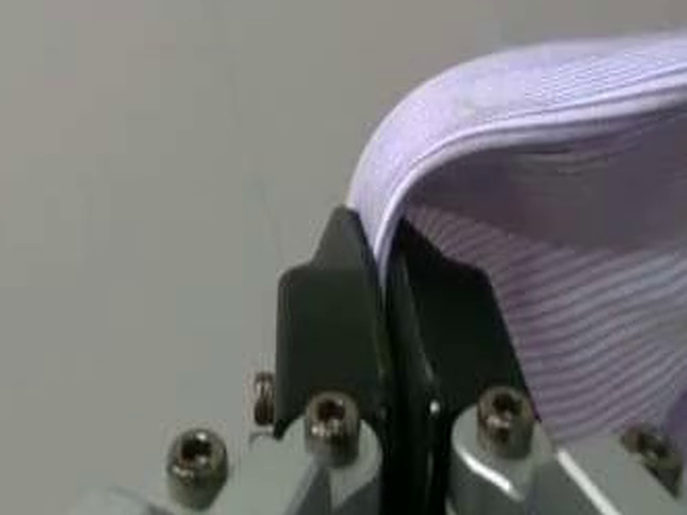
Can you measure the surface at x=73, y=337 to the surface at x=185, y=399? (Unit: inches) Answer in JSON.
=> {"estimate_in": 5.5}
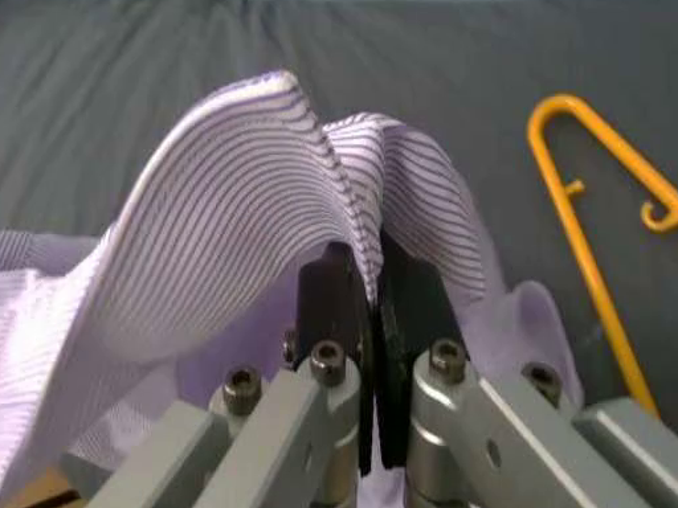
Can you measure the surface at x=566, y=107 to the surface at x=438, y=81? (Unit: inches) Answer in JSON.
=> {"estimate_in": 5.5}
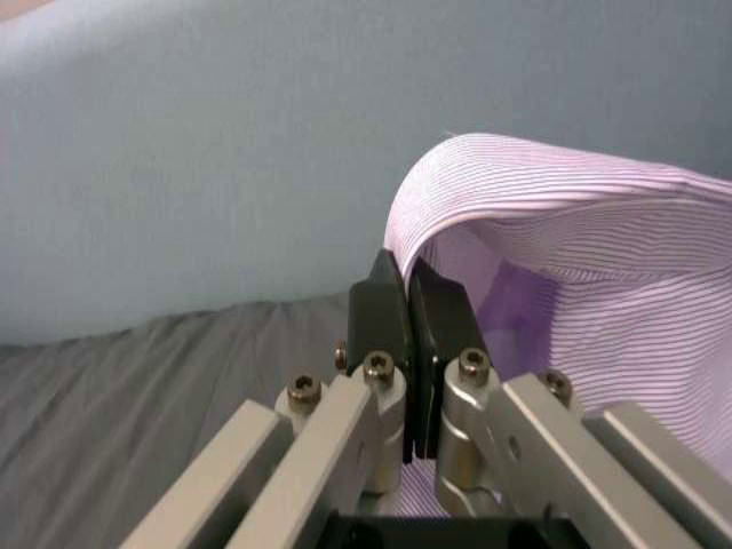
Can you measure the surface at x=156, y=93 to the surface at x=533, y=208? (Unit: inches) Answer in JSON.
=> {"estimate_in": 20.2}
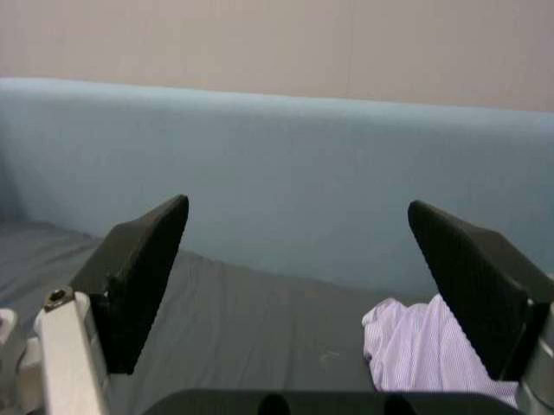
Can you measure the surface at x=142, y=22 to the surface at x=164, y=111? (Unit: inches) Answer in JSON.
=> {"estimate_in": 11.2}
